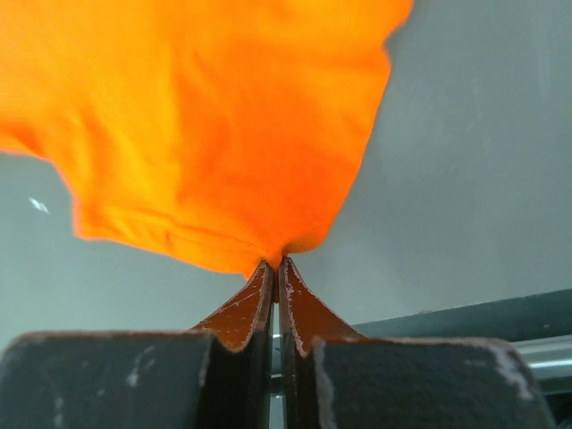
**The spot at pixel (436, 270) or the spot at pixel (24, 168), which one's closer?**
The spot at pixel (436, 270).

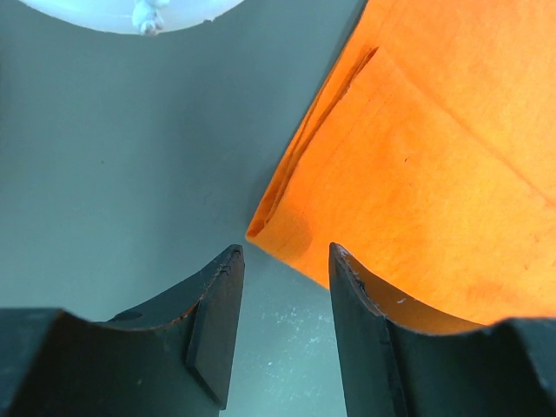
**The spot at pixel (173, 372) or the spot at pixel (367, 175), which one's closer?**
The spot at pixel (173, 372).

